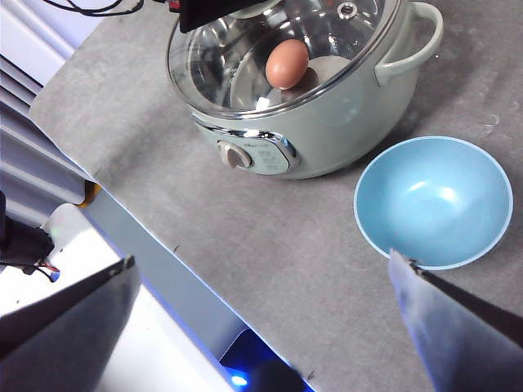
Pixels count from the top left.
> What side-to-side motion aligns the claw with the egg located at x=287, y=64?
2.1 cm right.
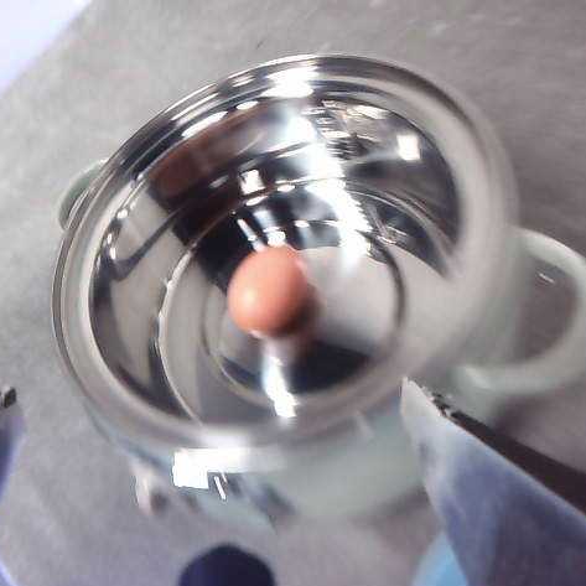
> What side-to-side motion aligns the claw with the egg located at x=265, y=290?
2.7 cm right.
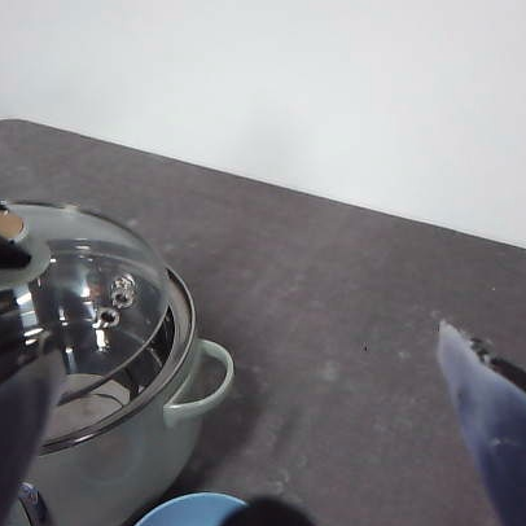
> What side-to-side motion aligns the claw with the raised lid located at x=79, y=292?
15.9 cm left.
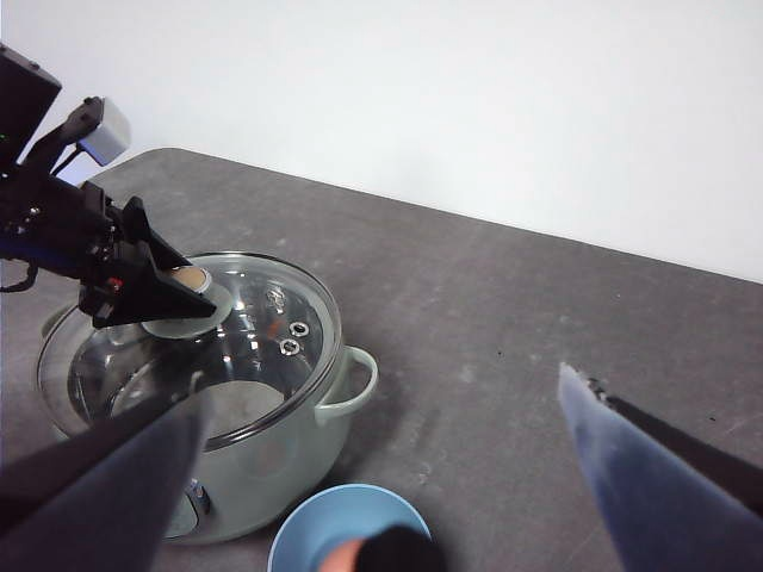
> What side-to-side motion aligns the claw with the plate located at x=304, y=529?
6.6 cm left.
